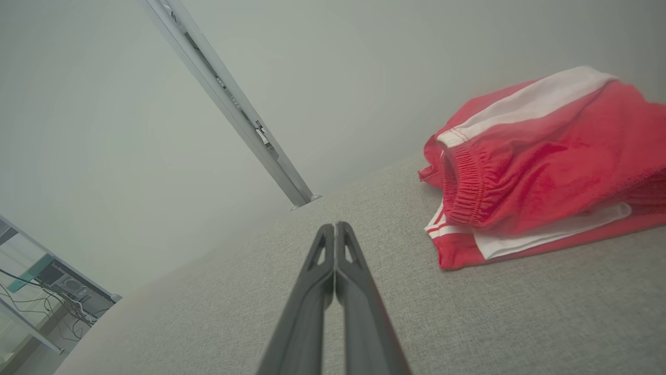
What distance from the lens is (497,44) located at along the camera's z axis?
543 millimetres

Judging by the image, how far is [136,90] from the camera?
63.9cm

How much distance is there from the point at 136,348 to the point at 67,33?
73.4cm

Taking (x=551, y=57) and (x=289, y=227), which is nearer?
(x=289, y=227)

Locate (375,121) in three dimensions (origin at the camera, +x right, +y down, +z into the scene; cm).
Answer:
(10.9, -22.0, 65.2)

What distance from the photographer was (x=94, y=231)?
879 mm

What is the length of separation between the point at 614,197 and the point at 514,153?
0.075 metres

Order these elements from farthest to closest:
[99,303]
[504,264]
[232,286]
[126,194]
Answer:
[99,303]
[126,194]
[232,286]
[504,264]

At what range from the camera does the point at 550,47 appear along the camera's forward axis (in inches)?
21.08

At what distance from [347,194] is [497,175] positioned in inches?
8.85

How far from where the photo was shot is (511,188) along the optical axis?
210mm

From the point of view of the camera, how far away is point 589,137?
0.705 ft

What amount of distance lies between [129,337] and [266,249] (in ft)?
0.971

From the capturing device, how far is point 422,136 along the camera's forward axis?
2.174ft

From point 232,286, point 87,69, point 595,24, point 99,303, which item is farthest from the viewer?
point 99,303

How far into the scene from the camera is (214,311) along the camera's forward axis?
337mm

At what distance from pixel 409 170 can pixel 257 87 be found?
18.19 inches

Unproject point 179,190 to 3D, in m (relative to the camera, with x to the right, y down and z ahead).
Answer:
(-0.469, -0.053, 0.784)

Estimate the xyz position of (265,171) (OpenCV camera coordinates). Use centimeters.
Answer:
(-19.2, -10.7, 74.0)

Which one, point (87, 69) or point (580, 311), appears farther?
point (87, 69)

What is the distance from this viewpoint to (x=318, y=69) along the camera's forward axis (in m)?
0.599

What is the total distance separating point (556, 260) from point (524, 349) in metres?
0.080
